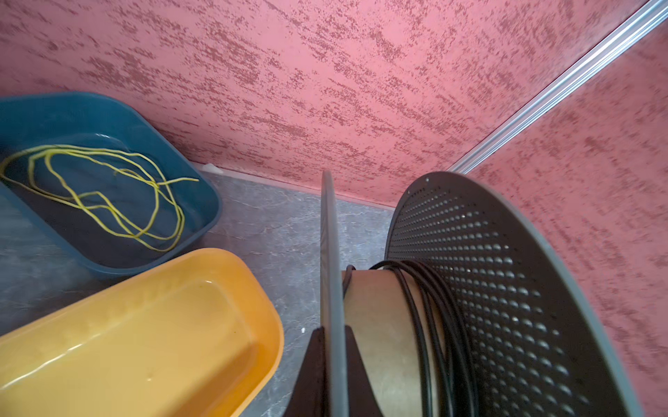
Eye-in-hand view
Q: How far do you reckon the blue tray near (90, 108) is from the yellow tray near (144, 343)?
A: Straight line: 30.2 centimetres.
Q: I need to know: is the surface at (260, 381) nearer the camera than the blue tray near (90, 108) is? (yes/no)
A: Yes
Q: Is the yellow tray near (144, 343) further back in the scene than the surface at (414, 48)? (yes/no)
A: No
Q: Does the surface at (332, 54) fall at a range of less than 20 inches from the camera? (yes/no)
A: Yes
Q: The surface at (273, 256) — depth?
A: Maybe 42.0 centimetres.
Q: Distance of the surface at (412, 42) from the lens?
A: Approximately 37.7 centimetres.
